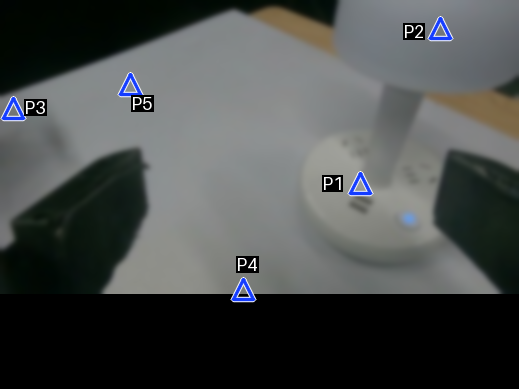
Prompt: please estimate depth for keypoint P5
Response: 405 mm from the camera.

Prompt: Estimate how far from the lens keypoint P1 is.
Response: It's 230 mm away.

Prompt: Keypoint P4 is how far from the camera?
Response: Maybe 212 mm.

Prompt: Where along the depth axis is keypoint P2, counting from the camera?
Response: Close to 112 mm.

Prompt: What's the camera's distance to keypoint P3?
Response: Its depth is about 381 mm.

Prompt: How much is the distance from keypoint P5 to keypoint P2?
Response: My estimate is 385 mm.

